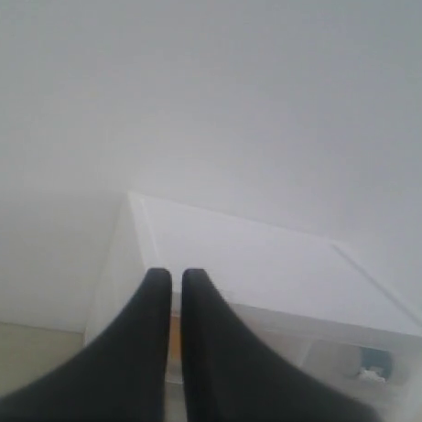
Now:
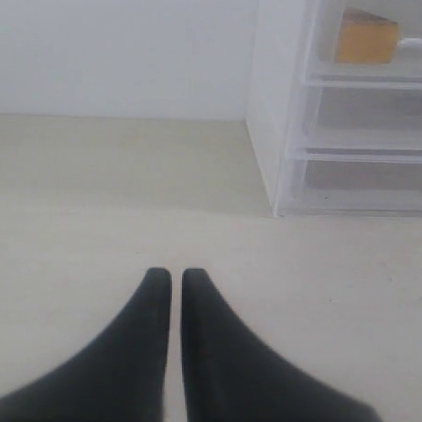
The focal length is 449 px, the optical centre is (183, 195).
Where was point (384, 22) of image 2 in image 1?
hidden
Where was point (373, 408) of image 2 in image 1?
on the gripper
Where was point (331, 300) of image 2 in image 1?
out of view
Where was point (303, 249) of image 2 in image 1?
out of view
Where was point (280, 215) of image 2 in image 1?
out of view
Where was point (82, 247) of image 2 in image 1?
out of view
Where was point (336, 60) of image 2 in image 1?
hidden
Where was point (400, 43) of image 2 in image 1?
hidden
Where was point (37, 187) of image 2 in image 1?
out of view
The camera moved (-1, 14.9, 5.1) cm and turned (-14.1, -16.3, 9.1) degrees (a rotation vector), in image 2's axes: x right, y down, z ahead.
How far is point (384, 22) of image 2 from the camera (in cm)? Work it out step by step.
Same point in image 1: hidden, so can't triangulate
Depth by eye ~ 37.8 cm
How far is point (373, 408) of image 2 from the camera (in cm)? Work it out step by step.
Same point in image 1: it moves with the camera, so can't triangulate
Depth by eye ~ 5.5 cm
